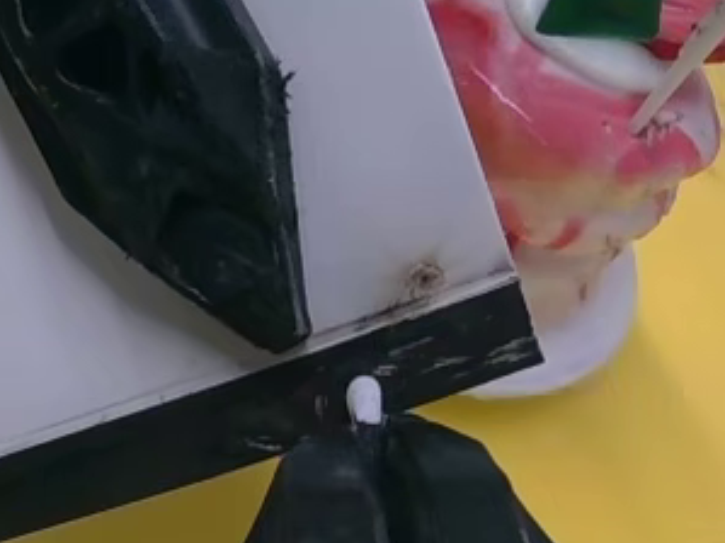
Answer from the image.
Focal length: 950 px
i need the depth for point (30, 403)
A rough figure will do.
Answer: 5 inches.
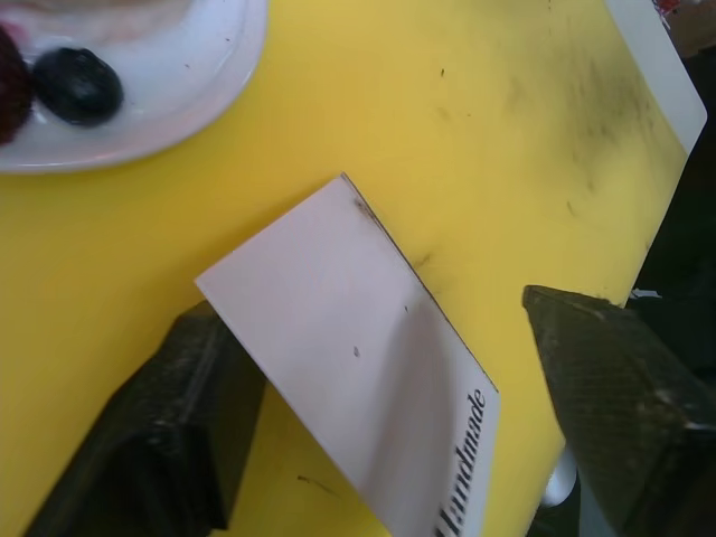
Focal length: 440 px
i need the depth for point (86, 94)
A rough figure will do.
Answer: 4 inches.
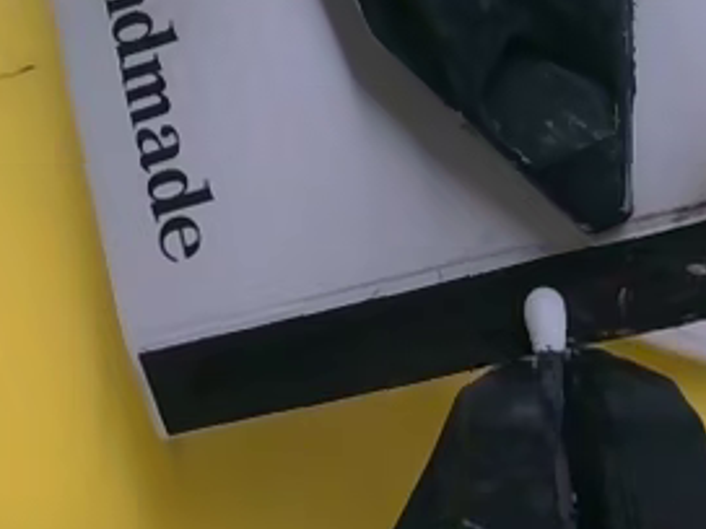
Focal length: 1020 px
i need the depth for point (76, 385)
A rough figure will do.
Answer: 7 inches.
